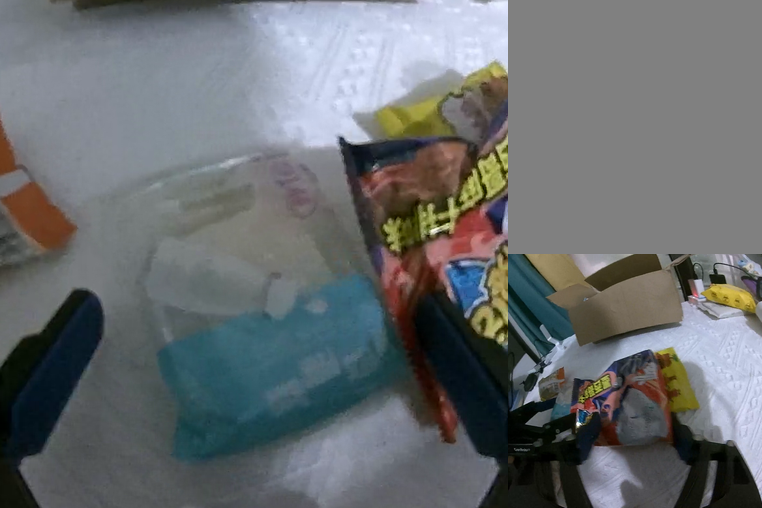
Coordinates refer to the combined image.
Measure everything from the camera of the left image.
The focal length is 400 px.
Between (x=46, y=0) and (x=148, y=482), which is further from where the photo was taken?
(x=46, y=0)

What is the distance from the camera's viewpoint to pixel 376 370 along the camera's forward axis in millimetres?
108

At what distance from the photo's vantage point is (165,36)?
0.198 m

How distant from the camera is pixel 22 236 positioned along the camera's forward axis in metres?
0.122

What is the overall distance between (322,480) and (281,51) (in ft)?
0.677

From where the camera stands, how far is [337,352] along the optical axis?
107 mm

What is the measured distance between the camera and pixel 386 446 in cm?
11.9

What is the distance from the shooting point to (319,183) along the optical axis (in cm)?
16.2

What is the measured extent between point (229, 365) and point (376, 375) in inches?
1.66

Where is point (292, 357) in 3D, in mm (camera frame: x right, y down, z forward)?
(10, 28, 105)

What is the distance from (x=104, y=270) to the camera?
5.36 inches

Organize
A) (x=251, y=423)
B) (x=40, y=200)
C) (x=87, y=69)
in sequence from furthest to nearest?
(x=87, y=69) → (x=40, y=200) → (x=251, y=423)

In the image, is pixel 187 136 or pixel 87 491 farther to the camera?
pixel 187 136

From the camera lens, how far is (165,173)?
15.7 centimetres

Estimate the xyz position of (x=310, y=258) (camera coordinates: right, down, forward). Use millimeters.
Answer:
(21, 2, 146)

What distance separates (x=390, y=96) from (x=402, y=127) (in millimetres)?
40
